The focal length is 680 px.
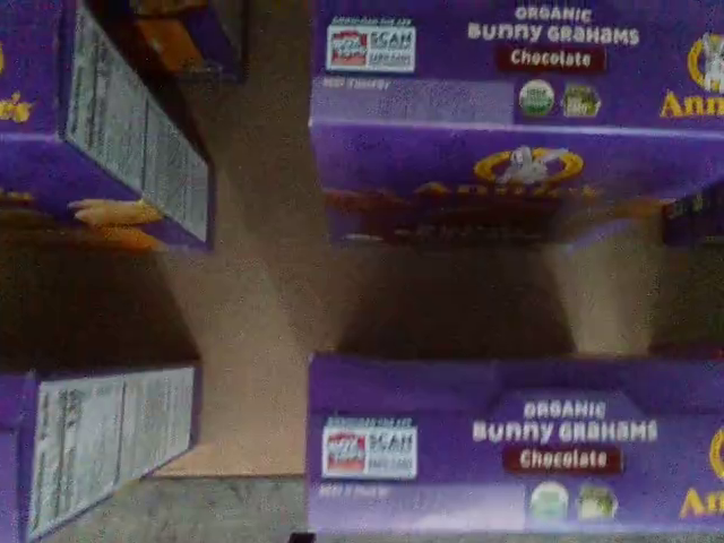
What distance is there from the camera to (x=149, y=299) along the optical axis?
14.98 inches

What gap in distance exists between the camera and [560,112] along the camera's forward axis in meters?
0.193

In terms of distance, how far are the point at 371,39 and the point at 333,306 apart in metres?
0.211

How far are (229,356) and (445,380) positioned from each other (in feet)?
0.733

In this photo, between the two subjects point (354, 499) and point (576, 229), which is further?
point (576, 229)

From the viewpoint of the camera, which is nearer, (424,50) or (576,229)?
(424,50)

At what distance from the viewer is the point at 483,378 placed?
7.14 inches

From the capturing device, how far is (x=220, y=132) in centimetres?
39.3

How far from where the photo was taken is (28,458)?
18.1cm

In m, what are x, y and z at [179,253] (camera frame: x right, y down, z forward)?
(-0.108, -0.017, 0.382)

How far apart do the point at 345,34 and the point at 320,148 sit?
0.115ft

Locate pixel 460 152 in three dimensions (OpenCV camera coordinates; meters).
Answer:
(0.027, -0.040, 0.209)

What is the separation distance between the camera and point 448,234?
1.101ft

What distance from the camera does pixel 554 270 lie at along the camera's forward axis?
0.391 metres

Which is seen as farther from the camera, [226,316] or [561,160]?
[226,316]

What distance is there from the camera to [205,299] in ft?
1.254

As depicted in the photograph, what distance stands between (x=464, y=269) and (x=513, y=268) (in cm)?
2.8

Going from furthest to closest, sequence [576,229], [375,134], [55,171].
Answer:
[576,229] → [55,171] → [375,134]

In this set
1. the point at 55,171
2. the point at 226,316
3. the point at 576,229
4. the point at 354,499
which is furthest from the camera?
the point at 226,316

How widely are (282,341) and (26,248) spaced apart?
0.144 metres

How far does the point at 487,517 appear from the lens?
0.178m

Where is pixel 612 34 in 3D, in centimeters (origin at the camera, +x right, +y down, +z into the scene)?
(6.8, -7.1, 19.5)

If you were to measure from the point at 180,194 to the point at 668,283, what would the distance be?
272 millimetres
